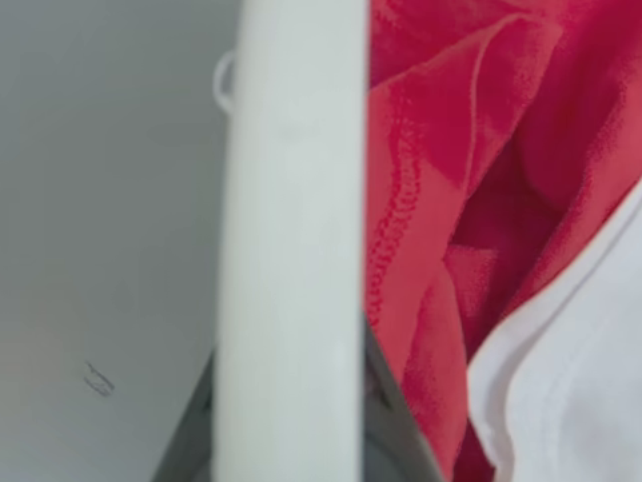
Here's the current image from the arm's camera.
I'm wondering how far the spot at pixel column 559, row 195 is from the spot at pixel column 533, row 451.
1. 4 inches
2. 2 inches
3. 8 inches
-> 2.
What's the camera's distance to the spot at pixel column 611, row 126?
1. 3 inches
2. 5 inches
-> 2.
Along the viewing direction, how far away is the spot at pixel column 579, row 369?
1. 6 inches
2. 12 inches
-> 1.
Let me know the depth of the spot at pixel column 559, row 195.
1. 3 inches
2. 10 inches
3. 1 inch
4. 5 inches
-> 4.
